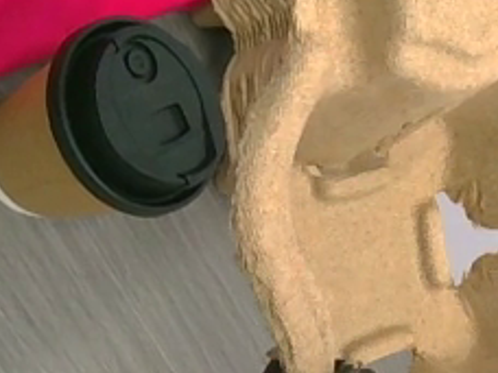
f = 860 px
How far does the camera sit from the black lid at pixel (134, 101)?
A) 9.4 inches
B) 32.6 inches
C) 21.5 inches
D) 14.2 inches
D) 14.2 inches
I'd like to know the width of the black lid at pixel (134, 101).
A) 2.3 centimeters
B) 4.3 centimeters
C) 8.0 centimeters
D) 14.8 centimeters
C) 8.0 centimeters
